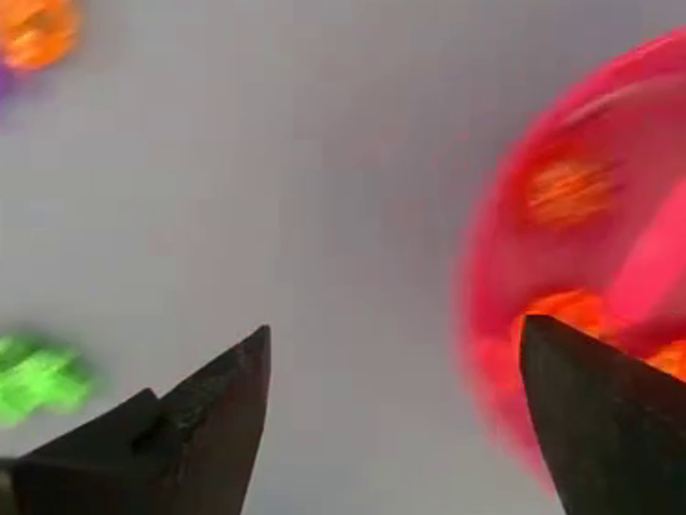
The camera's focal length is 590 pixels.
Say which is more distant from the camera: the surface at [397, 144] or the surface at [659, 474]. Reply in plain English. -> Looks like the surface at [397, 144].
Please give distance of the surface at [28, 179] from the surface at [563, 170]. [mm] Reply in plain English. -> Straight line: 163 mm.
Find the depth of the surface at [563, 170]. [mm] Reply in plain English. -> Somewhere near 161 mm.
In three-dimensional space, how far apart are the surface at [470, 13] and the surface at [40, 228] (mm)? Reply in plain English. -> Roughly 149 mm in a straight line.
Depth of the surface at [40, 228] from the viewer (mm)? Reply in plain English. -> The depth is 190 mm.
